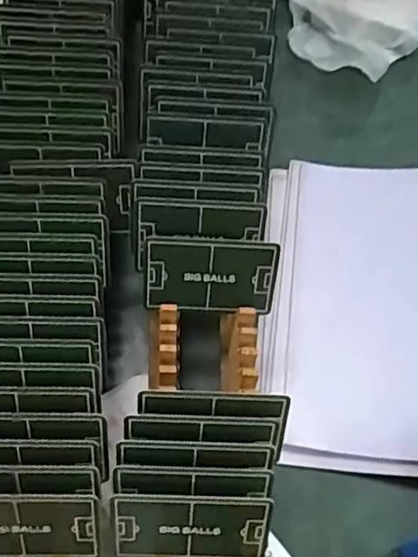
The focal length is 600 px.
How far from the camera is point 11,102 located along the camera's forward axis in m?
0.410

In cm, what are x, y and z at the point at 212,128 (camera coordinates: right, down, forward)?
(0.2, -10.1, 41.9)

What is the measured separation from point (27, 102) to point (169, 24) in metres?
0.128

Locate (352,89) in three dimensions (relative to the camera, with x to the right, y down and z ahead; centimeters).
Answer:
(13.2, -17.3, 57.4)

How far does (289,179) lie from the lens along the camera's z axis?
532 mm

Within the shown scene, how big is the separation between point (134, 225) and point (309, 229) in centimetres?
18.4

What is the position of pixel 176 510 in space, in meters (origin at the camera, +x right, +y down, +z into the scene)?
(-0.017, 0.121, 0.301)

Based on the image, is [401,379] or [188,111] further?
[401,379]

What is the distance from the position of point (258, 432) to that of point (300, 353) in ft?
0.543

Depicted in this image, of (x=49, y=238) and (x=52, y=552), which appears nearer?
(x=52, y=552)

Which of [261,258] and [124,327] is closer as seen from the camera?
[261,258]

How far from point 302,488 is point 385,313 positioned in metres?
0.166

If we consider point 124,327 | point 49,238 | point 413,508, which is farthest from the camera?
point 124,327

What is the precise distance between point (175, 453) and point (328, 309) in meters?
0.233

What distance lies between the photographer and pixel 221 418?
1.049 feet

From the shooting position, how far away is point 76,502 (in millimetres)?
294

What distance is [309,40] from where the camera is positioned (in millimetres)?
602

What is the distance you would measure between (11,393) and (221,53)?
0.284 metres

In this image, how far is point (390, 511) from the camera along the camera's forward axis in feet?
1.329

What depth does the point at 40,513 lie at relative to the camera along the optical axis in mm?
298

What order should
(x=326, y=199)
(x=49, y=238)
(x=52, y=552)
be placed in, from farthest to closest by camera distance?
1. (x=326, y=199)
2. (x=49, y=238)
3. (x=52, y=552)

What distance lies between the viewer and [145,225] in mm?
391

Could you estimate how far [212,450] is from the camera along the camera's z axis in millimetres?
312
